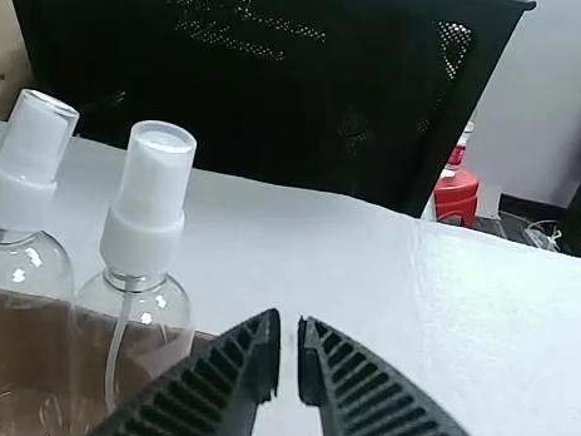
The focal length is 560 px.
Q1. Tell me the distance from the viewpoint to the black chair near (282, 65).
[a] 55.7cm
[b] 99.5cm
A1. a

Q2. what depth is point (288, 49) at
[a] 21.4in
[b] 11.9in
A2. a

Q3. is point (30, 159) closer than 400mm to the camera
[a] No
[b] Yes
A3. b

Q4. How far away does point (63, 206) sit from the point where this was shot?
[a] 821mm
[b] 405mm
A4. b

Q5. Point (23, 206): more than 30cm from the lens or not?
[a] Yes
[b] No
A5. b

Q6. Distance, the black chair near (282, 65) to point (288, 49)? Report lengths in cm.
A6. 1.9cm.

